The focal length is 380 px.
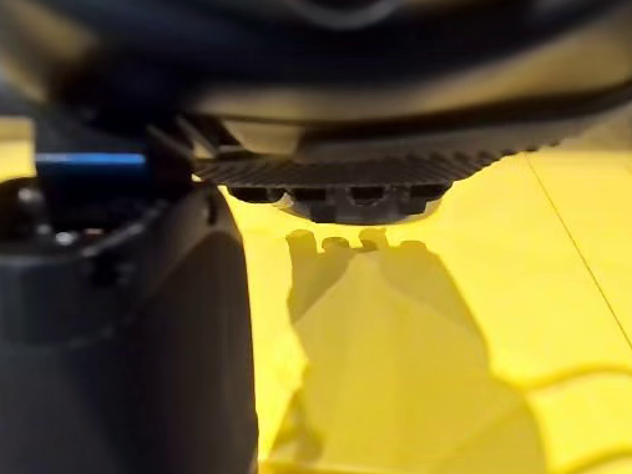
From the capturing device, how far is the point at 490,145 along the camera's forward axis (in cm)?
6.2

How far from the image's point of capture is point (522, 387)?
0.156 m

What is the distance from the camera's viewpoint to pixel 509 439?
139 millimetres

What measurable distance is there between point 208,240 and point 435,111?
4.0cm

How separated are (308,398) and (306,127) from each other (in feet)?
0.411

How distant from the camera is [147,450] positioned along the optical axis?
50 mm

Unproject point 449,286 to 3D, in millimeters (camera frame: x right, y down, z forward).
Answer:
(71, 27, 199)

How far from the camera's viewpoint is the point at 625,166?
0.291 metres

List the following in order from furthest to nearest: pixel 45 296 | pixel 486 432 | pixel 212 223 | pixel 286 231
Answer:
pixel 286 231, pixel 486 432, pixel 212 223, pixel 45 296

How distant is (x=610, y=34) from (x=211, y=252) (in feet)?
0.205

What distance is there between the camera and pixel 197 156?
64 millimetres

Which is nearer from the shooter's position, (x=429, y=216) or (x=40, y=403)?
(x=40, y=403)

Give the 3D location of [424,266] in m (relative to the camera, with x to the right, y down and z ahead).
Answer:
(0.061, 0.017, 0.212)

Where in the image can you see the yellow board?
(454,372)

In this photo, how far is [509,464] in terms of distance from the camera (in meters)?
0.131

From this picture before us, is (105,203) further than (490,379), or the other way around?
(490,379)

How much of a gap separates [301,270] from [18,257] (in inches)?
6.81

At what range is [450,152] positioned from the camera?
65 millimetres
